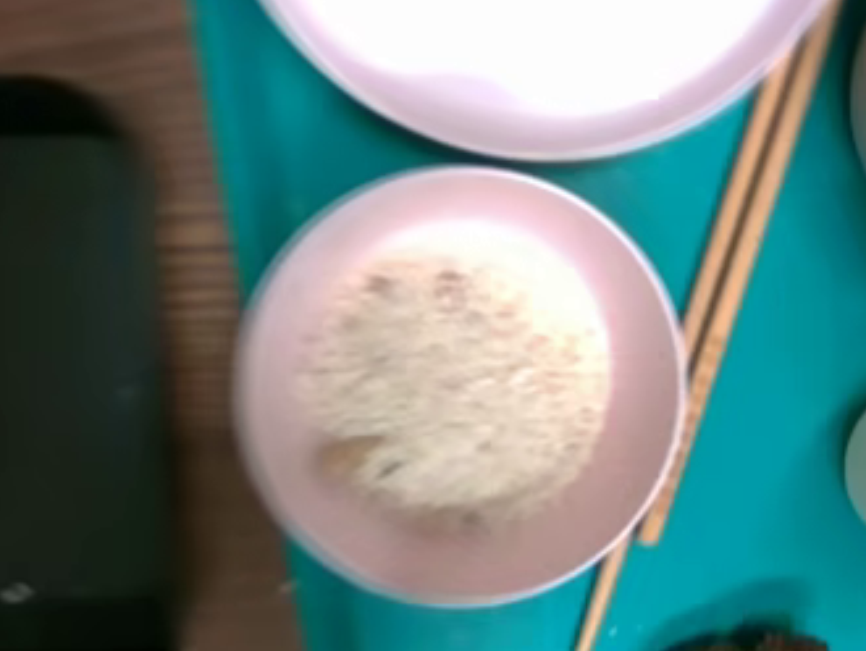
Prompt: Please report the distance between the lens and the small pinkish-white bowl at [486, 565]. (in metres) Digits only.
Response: 0.254

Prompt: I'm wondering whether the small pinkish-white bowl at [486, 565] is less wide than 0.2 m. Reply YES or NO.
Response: YES

